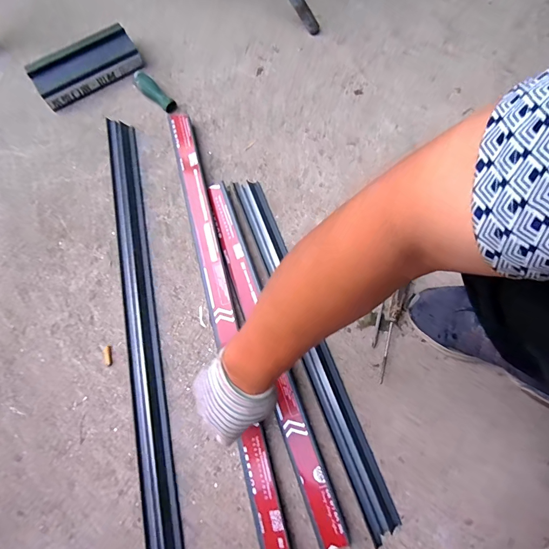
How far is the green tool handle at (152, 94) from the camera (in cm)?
70.9
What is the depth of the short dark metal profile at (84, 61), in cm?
70.1
